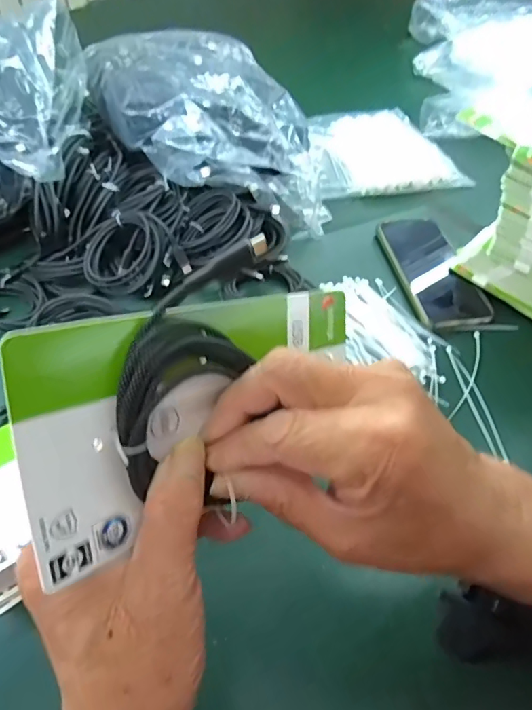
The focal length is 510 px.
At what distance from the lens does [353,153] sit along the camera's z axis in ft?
2.27

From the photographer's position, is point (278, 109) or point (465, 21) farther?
point (465, 21)

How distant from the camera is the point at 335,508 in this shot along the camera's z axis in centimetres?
21.5

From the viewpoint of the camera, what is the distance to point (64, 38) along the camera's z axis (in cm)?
55.6

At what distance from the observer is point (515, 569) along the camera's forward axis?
22.7cm

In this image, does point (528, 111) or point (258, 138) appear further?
point (528, 111)

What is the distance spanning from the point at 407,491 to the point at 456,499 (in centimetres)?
2.7

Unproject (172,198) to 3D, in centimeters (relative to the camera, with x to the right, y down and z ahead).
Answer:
(-10.3, -17.3, 56.6)

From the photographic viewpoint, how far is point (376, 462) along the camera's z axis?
190 millimetres

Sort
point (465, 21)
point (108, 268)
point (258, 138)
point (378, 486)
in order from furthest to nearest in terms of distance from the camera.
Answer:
point (465, 21), point (108, 268), point (258, 138), point (378, 486)

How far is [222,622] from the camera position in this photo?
34.0 cm

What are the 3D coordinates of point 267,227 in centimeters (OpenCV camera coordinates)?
(0.2, -14.4, 58.2)

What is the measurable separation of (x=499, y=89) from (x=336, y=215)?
1.060 feet

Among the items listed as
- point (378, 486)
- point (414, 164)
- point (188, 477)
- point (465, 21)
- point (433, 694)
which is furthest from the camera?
point (465, 21)

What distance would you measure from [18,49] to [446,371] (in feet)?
1.63

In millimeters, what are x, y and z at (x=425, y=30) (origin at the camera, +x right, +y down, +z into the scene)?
(299, -610, 963)

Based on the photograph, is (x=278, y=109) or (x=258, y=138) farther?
(x=278, y=109)

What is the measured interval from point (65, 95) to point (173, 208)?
17.3 cm

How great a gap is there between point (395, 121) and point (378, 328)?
407 mm

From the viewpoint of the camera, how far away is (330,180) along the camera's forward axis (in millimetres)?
661

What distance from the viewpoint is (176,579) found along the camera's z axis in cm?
20.3

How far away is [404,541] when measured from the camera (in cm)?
20.5

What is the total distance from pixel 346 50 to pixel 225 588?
104.6 centimetres
